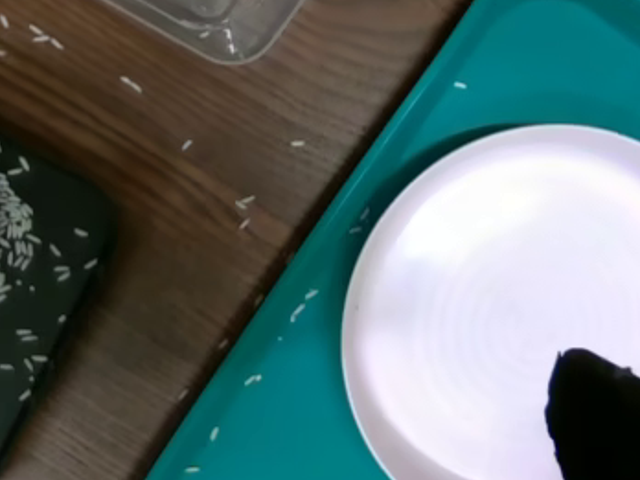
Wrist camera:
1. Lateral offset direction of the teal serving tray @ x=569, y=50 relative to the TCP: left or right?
Right!
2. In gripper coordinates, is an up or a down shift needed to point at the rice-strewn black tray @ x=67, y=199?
You'd move down.
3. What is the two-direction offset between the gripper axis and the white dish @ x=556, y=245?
It's 5.3 in to the right and 3.3 in down in the gripper's frame.
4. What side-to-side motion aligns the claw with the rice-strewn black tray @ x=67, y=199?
Around 3.5 in to the left.
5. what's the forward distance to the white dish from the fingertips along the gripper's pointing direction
About 6.4 in.
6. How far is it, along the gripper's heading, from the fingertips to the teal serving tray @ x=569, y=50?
Roughly 8.0 in.
